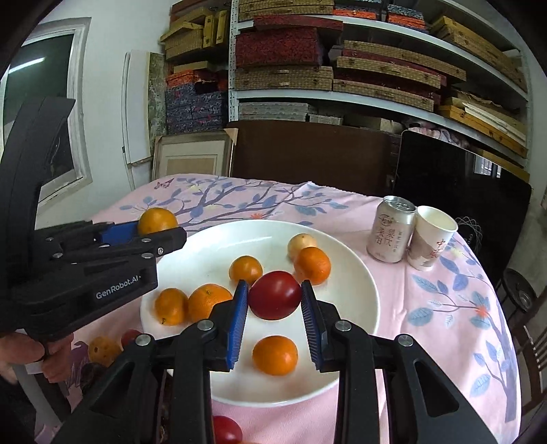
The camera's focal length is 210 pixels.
farther one between the point at (268, 223) and the point at (285, 161):
The point at (285, 161).
the point at (403, 147) camera distance:
30.2 inches.
the point at (187, 136) z distance from camera:
45.3 inches.
estimated 3D distance, the point at (138, 267) to the point at (285, 161):
42.1 inches.
the point at (409, 102) depth beyond the point at (112, 259):
25.1 inches.
lens-to-point at (138, 267) distance:
3.4 inches.
